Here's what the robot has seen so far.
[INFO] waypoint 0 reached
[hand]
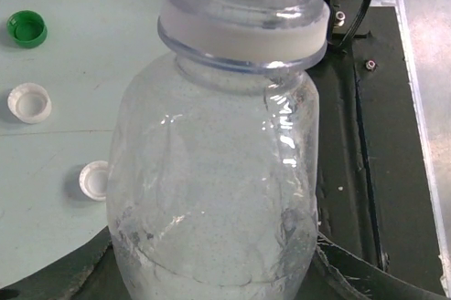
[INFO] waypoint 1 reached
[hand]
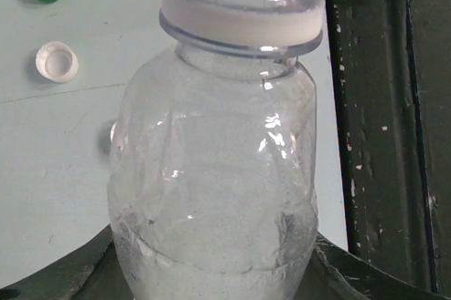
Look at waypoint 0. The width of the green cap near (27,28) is 3 centimetres.
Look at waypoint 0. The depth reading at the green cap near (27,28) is 34 centimetres.
